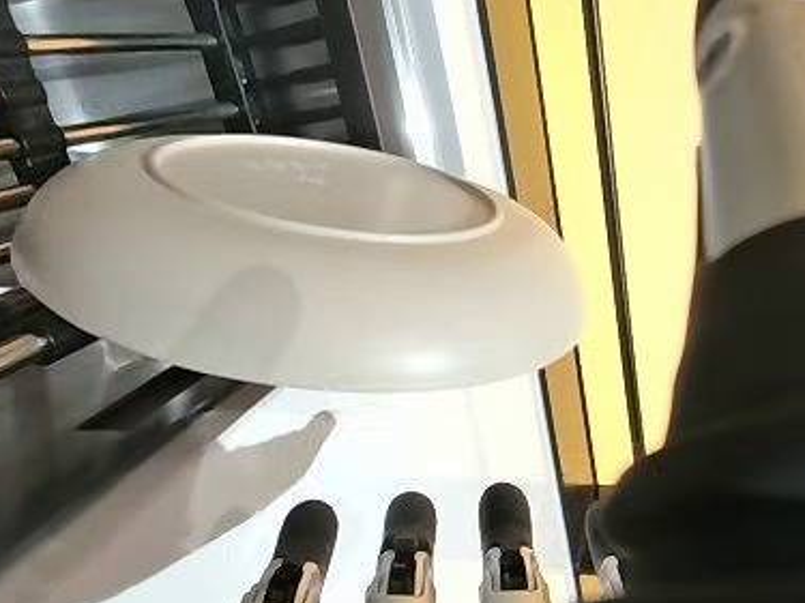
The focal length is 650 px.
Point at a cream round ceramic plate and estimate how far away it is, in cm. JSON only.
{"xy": [258, 258], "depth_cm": 16.5}
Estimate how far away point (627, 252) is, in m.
0.477
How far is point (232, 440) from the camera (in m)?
0.190
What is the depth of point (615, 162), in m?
0.450
